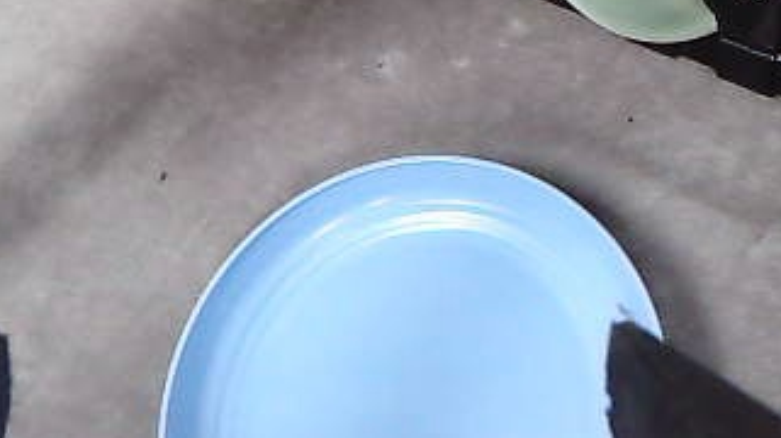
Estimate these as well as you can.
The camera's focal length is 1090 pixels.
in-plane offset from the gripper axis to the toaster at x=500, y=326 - Toaster not visible
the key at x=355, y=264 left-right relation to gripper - Not visible
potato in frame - NO
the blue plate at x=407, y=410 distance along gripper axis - 10 inches
